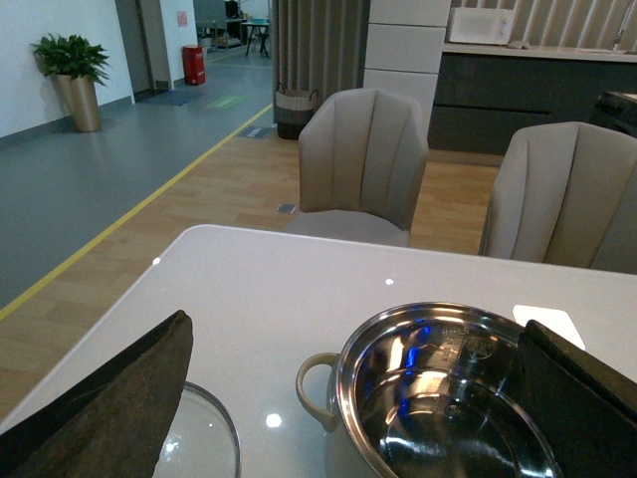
Depth check: which is nearer the camera, the pot at (448,398) or the surface at (124,392)?
a. the pot at (448,398)
b. the surface at (124,392)
b.
Which one is more in the foreground, the surface at (515,241) or the lid at (204,438)?
a. the lid at (204,438)
b. the surface at (515,241)
a.
Estimate the distance that separates the lid at (204,438) and the pot at (448,398).
a. 273 mm
b. 1468 mm
c. 479 mm
d. 838 mm
a.
Which is closest to the camera between the surface at (386,158) and the surface at (586,401)?
a. the surface at (586,401)
b. the surface at (386,158)
a.
From where the camera is, is the surface at (289,419) the more distant one compared to the surface at (378,295)?
a. Yes
b. No
b.
